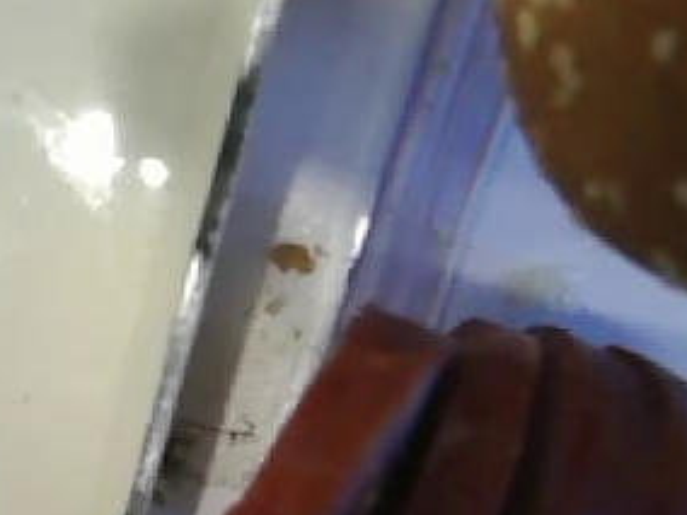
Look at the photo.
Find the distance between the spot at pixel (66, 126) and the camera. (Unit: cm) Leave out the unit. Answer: 17.1
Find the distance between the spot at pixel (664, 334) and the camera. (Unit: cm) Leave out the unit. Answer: 17.7
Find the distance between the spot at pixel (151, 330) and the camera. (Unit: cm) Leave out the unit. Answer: 18.1
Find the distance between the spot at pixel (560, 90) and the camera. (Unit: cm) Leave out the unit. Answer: 9.3
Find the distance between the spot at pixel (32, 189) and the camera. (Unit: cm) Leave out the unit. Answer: 17.5
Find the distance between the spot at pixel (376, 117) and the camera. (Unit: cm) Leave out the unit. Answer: 17.0
